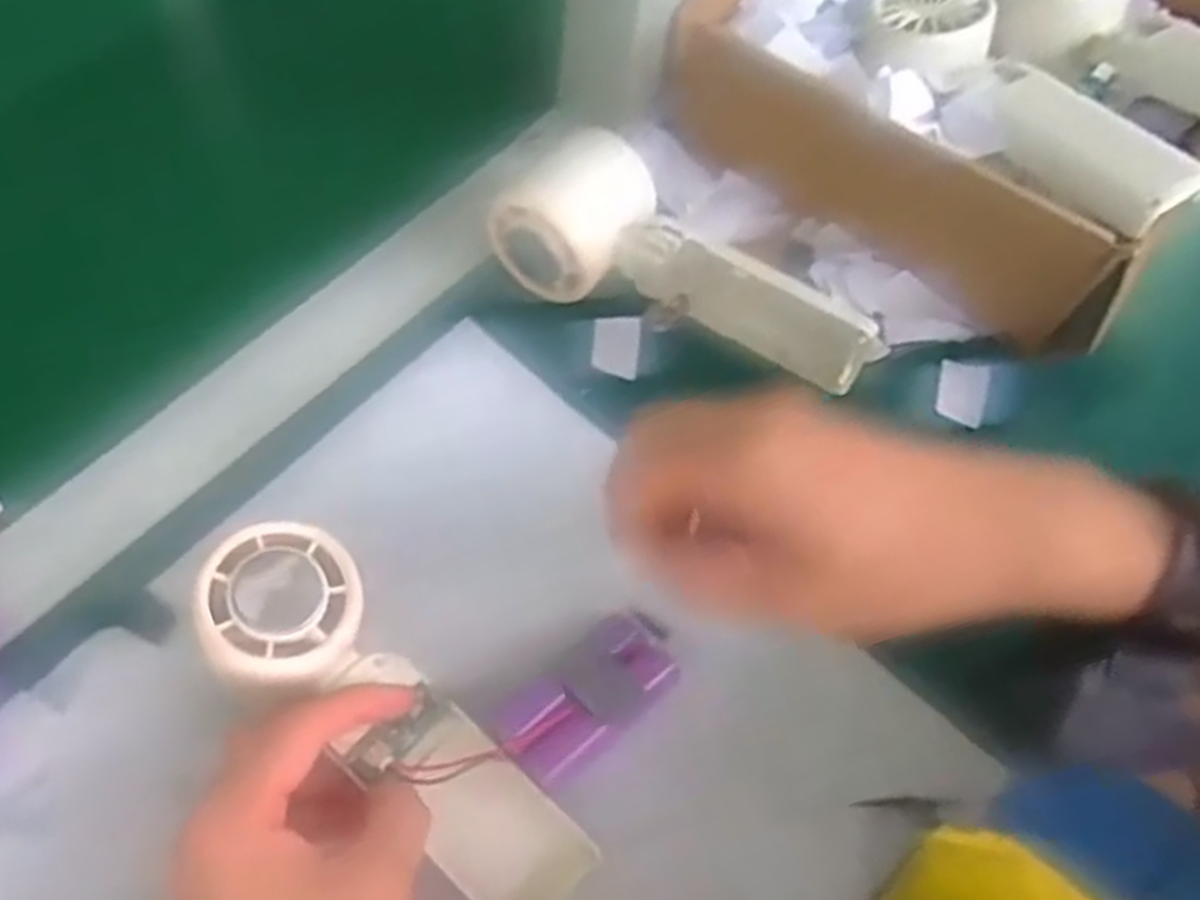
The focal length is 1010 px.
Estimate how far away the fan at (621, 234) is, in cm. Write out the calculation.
Endpoints: (527, 164), (842, 395)
Actual span ≈ 16.9 cm
Span in the image = √((842 − 527)² + (395 − 164)²) = 391 px
Depth = focal length × actual span ÷ span in the image = 1010 × 16.9 ÷ 391 = 43.7 cm
